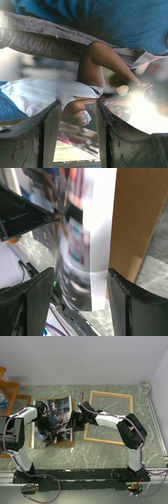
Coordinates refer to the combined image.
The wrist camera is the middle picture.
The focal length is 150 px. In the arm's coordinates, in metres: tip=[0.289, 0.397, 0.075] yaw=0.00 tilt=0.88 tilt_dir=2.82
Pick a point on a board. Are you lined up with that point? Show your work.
Board: at (138, 220)
Where the gripper would land, going straight down: (80, 270)
Error right in the image: about 0.019 m
Error up in the image: about 0.042 m
Image right, in the arm's axes = (cos(yaw), sin(yaw)) = (cos(0.00), sin(0.00)) = (1.000, 0.000)
Image up, in the arm's axes = (-sin(yaw), cos(yaw)) = (0.000, 1.000)
Move = error right * image right + error up * image up = 0.019 * (1.000, 0.000) + 0.042 * (0.000, 1.000) = (0.019, 0.042) m
Goal = tip + move = (0.289, 0.397) + (0.019, 0.042) = (0.308, 0.439) m
Length of the move = sqrt(0.019^2 + 0.042^2) = 0.046 m
Lined up (within 0.02 m)? 0.046 >= 0.02, so no
